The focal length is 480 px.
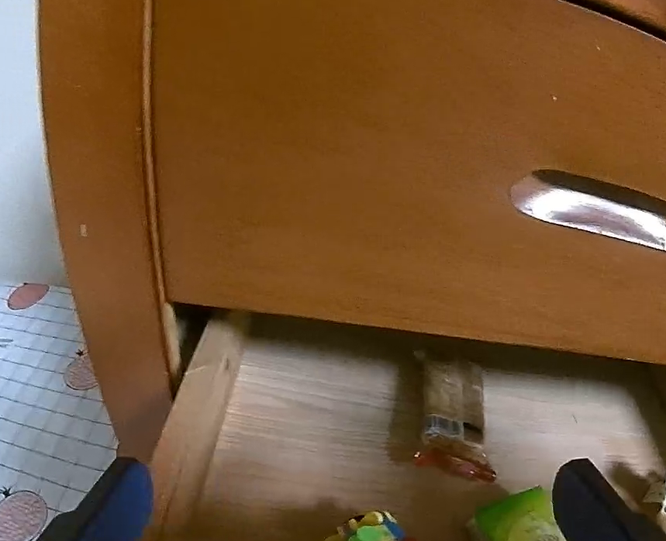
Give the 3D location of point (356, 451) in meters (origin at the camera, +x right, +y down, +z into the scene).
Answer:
(0.013, 0.101, 0.253)

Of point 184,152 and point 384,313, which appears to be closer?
point 184,152

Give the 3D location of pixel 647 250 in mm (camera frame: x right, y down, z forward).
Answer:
(131, -12, 168)

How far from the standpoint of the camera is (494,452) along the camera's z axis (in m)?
0.260

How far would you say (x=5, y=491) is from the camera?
1.157 feet

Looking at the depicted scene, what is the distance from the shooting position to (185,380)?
8.10 inches

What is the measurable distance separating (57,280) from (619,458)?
74.0cm

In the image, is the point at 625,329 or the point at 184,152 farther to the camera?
the point at 625,329

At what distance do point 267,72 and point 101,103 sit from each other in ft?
0.199

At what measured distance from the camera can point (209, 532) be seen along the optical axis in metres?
0.197

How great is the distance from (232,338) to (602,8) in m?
0.238

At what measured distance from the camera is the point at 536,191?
0.161m

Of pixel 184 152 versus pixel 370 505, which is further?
pixel 370 505

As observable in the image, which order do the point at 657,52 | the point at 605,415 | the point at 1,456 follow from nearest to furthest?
the point at 657,52, the point at 605,415, the point at 1,456

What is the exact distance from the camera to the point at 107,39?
0.449 ft

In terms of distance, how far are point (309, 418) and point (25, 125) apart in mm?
558

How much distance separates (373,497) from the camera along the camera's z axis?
0.227 metres

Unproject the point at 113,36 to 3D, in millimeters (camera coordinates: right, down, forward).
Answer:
(-74, -82, 136)

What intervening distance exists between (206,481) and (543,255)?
7.66 inches

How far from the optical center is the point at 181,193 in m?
0.172

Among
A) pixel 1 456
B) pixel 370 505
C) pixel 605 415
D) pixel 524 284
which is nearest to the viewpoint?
pixel 524 284

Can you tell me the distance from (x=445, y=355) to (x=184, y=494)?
193mm

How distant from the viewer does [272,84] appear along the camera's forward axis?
149mm
